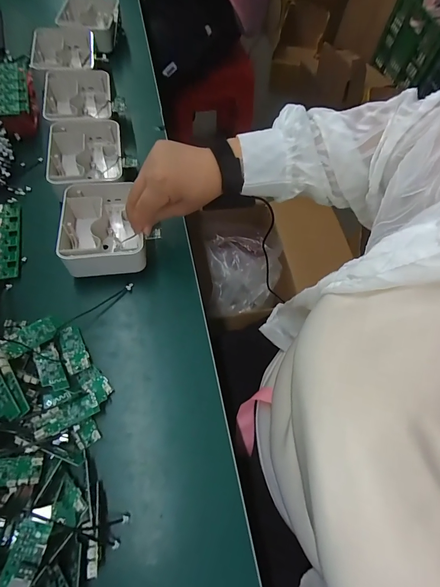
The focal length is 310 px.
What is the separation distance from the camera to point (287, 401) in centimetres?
31.9

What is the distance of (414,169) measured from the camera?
0.26 metres

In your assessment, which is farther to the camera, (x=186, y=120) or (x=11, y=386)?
(x=186, y=120)

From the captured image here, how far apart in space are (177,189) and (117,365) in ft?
0.69

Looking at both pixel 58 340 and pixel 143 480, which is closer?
pixel 143 480

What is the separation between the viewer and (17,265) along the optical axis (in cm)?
39.3

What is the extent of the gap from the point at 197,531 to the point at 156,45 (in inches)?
48.35

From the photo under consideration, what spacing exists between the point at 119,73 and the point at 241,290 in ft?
1.82

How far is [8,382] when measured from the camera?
0.999 feet

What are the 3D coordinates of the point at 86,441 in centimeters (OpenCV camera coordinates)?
(-13.8, 15.2, 31.8)

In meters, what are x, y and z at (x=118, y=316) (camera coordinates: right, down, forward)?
(-0.127, 0.029, 0.385)

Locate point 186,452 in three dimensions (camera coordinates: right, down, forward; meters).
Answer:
(-0.036, 0.171, 0.331)

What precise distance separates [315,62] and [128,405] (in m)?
1.90

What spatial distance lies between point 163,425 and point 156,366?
0.210 feet

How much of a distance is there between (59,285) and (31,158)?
231mm

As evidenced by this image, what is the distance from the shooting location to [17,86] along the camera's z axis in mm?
474

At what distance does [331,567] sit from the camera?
229 mm

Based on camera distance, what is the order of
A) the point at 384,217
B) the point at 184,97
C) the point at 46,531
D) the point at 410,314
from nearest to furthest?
the point at 410,314 < the point at 46,531 < the point at 384,217 < the point at 184,97

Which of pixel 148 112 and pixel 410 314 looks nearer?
pixel 410 314

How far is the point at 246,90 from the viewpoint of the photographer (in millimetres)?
1209

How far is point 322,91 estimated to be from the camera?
64.42 inches

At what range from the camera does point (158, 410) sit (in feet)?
1.12

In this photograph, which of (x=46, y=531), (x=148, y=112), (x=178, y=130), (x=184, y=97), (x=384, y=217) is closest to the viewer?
(x=46, y=531)
